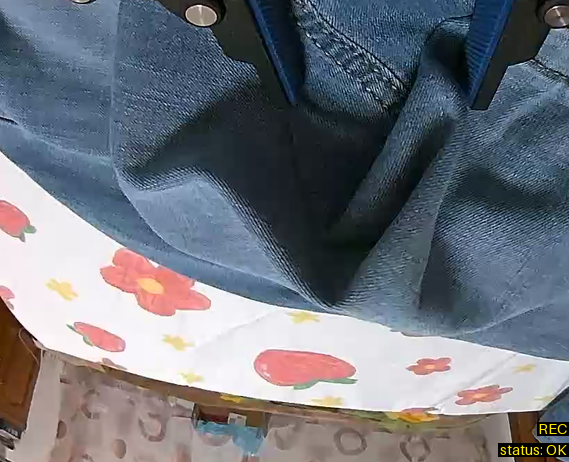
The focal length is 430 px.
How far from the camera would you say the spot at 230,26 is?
The spot at 230,26 sits about 79 millimeters away.
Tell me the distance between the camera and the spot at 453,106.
That's 94 millimeters.
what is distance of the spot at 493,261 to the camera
Approximately 103 millimeters.
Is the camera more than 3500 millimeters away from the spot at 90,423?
No
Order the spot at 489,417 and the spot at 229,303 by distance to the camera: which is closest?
The spot at 229,303 is in front.
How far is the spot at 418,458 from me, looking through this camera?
It's about 1827 millimeters away.
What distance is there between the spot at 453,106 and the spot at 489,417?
About 2375 millimeters.
